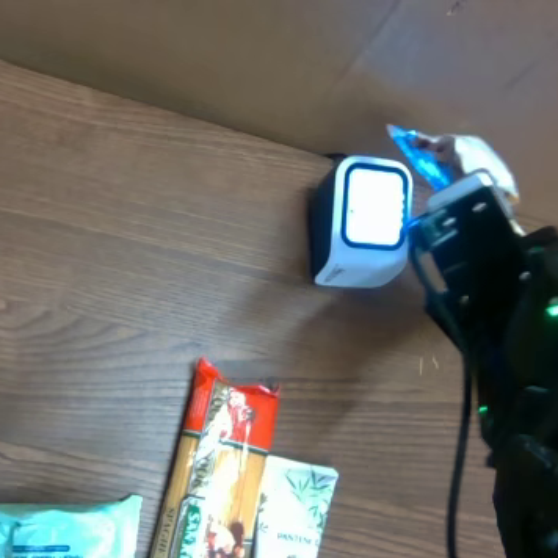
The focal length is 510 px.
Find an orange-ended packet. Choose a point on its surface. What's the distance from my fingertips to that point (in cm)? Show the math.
Where the fingertips would meet: pixel (216, 464), depth ≈ 9.5 cm
Orange-ended packet: pixel (226, 438), depth ≈ 45.5 cm
Ahead = object depth − fingertip depth = 45.5 − 9.5 = 36.0 cm
Right of the fingertips ≈ 0.5 cm
Down from the fingertips ≈ 10.4 cm
Distance = √(ahead² + right² + down²) = √(36.0² + 0.5² + 10.4²) = 37.5 cm
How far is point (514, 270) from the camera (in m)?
0.328
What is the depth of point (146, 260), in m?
0.522
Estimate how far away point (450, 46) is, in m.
0.441
